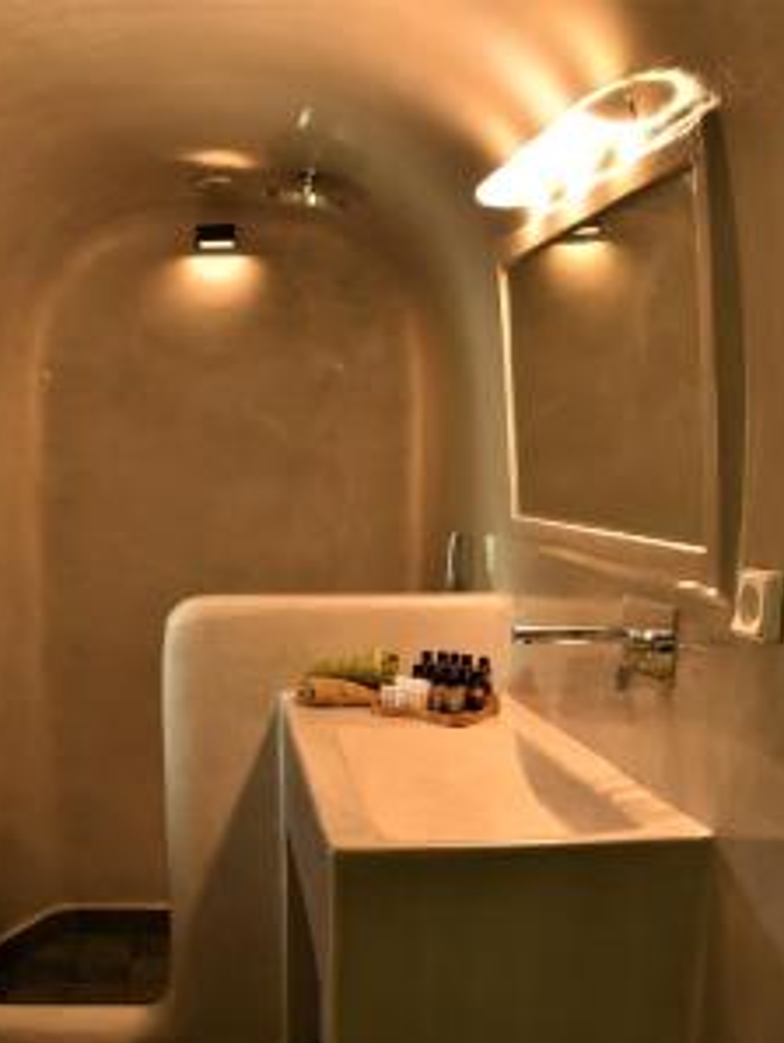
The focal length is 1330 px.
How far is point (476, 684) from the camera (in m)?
2.73
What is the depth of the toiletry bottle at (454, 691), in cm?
269.9
